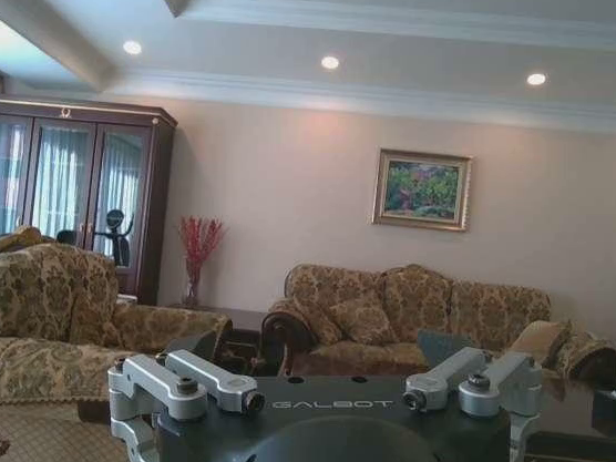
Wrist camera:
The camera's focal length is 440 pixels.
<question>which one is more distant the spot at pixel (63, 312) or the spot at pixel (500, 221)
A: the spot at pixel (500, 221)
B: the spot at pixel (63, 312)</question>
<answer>A</answer>
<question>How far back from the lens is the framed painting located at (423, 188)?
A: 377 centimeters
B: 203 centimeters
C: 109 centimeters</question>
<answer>A</answer>
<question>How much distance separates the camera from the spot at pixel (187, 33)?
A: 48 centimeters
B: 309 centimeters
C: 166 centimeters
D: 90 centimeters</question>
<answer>B</answer>
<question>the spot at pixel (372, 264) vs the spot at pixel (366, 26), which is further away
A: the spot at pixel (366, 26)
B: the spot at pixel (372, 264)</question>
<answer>B</answer>
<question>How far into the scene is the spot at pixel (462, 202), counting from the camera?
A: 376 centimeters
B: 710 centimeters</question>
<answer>A</answer>
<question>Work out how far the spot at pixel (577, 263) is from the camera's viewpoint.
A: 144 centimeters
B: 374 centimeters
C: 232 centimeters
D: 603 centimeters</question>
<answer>B</answer>
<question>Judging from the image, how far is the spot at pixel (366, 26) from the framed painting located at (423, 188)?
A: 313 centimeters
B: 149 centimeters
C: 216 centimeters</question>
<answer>B</answer>
